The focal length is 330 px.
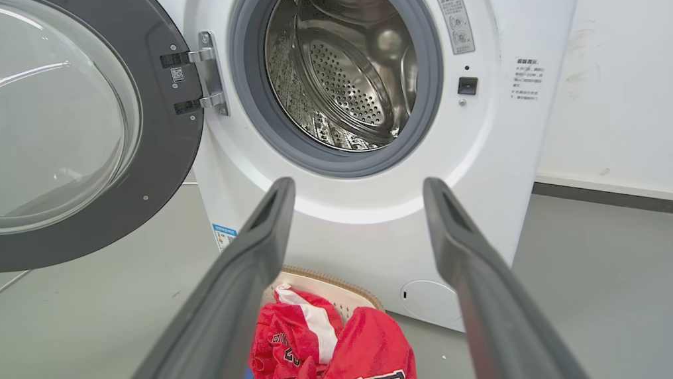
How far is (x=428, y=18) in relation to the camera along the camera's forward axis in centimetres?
37.8

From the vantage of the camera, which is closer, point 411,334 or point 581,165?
point 411,334

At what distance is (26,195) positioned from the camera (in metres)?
0.46

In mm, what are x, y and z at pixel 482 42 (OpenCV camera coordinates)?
(172, -174, 364)

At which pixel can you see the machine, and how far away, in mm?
(508,152), 400 mm

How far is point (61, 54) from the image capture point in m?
0.39

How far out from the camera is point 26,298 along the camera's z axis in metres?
0.81

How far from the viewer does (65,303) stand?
784 millimetres

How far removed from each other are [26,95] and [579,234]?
3.822 ft

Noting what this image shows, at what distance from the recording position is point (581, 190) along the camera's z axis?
95.6 cm

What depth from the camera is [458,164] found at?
45.3cm

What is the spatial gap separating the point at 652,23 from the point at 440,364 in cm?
92.2

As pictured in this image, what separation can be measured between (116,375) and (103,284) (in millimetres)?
289

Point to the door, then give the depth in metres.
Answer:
(31, 105), 0.411 metres

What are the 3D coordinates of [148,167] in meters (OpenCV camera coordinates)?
(-0.300, -0.035, 0.529)

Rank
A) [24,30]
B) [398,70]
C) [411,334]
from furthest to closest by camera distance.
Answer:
[398,70], [411,334], [24,30]

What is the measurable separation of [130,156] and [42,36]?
0.18 m

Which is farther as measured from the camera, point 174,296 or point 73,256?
point 174,296

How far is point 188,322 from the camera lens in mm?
67
